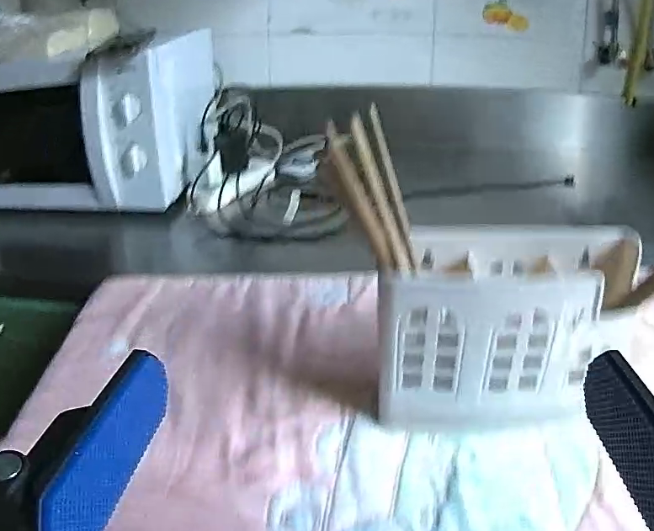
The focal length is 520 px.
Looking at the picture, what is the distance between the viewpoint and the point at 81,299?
24.82 inches

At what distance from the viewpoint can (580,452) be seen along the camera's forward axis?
1.138ft

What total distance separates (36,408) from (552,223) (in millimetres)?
695

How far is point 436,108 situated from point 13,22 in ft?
2.694

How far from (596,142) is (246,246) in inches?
31.65

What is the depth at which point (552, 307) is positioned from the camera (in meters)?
0.313

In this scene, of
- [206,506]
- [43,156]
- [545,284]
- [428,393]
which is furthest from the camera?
[43,156]

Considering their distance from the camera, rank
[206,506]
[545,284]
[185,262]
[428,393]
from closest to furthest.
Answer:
[545,284] → [206,506] → [428,393] → [185,262]

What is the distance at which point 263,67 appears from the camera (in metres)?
0.993

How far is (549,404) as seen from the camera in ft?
1.179

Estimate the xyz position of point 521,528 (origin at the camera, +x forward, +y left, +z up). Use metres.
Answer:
(0.299, -0.124, -0.180)

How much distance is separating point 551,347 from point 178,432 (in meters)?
0.287

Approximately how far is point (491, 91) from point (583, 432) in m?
0.796

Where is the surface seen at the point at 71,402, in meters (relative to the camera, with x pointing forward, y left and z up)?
(0.410, 0.226, -0.125)

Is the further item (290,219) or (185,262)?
(290,219)

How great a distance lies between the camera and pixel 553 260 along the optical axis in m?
0.362

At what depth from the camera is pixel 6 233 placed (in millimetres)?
731

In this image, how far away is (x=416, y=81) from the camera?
994 millimetres

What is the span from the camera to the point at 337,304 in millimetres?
536

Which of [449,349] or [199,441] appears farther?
[199,441]

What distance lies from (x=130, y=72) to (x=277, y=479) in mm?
561

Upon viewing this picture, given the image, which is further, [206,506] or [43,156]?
[43,156]

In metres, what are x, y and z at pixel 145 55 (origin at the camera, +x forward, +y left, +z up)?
(0.635, 0.254, 0.278)
